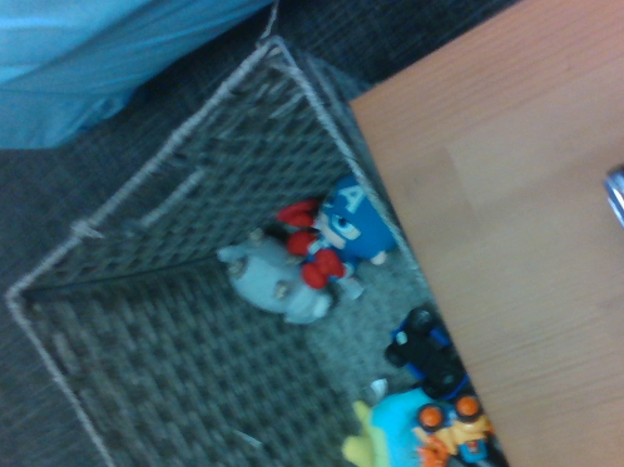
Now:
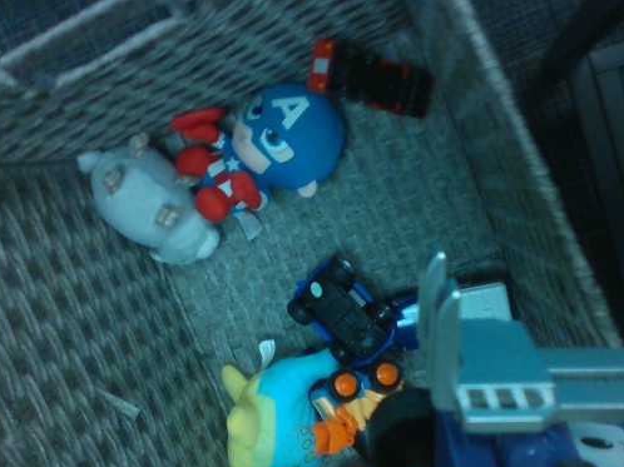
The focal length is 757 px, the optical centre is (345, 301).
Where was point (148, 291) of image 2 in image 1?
[284, 346]
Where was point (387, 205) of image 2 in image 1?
hidden
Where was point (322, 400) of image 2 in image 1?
[416, 429]
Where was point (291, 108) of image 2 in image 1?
[352, 195]
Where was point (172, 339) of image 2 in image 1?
[307, 383]
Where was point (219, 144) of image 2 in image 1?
[318, 227]
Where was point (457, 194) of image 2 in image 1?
hidden
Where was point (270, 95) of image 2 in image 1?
[339, 185]
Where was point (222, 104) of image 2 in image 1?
[315, 195]
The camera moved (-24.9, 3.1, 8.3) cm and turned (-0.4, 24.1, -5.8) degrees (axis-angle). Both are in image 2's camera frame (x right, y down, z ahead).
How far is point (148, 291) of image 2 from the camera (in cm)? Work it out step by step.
Match in image 1: (284, 346)
Lens distortion: small
Corrected for the turn = (284, 346) rotated by (0.4, -24.1, 5.8) degrees = (-74, 321)
Disparity in x = -74 - 148 = -222 px
Pixels from centre = -74 - 345 = -419 px
Depth = (focal length * move right - pixels from centre * move ahead) / disparity = (757 * (-24.9) - (-419) * 8.3) / (-222) = (-18849.3 - (-3477.7)) / (-222) = -15371.6 / (-222) = 69.2 cm
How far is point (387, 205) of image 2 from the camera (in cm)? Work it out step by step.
Match in image 1: hidden, so can't triangulate
Depth by eye: about 68.0 cm
